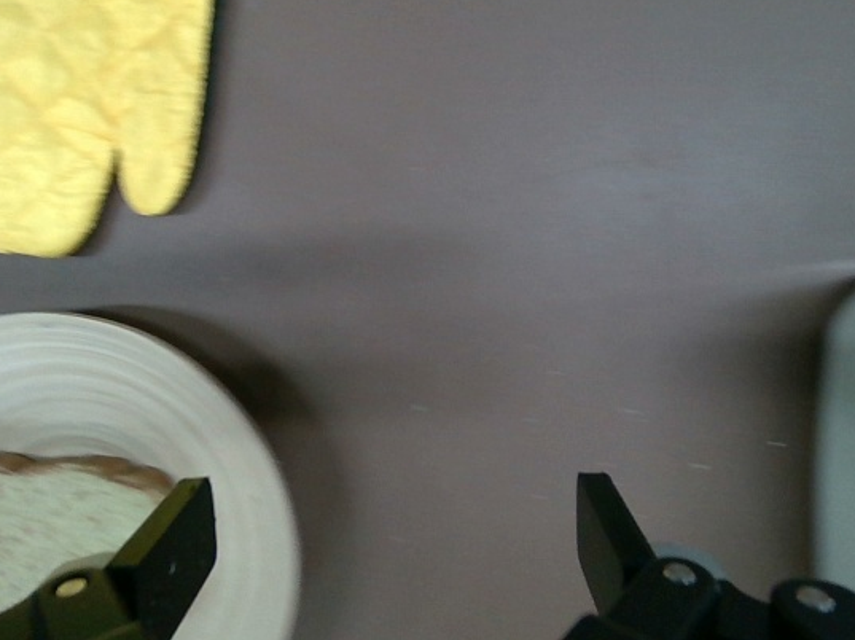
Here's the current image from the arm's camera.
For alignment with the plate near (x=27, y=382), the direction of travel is left.
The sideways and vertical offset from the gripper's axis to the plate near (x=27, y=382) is 23.8 centimeters to the left and 3.9 centimeters down.
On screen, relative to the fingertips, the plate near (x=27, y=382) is higher.
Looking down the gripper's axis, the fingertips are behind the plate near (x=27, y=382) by 20.9 centimeters.
